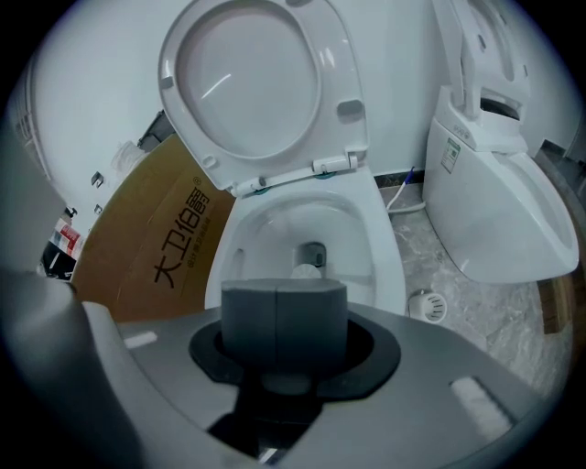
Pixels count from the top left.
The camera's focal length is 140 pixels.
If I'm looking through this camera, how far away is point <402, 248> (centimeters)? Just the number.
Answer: 48.2
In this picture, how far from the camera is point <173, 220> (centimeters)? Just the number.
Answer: 33.9
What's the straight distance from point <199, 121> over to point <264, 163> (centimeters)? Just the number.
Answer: 16.1
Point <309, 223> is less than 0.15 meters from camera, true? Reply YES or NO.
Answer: NO
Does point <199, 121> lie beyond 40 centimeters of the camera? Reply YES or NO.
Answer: NO
